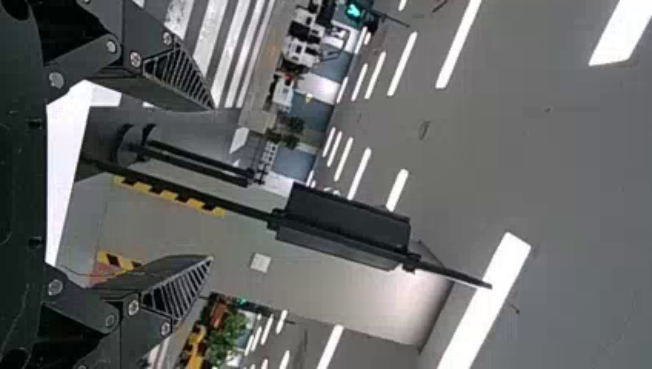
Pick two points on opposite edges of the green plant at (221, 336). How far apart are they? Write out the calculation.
Physical size ≈ 72.2 cm
Edge pixels: (212, 331), (236, 344)
Size in pixels = sqrt((236 - 212)^2 + (344 - 331)^2) = 27 px
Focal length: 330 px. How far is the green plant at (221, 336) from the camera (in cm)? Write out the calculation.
Depth = focal length * physical size / size in pixels = 330 * 72.2 / 27 = 882.4 cm
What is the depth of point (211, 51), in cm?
340.4
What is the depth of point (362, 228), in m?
1.803
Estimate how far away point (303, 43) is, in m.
8.802
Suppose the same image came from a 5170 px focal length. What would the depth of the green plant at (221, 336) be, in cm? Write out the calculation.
Depth = focal length * physical size / size in pixels = 5170 * 72.2 / 27 = 13825.0 cm
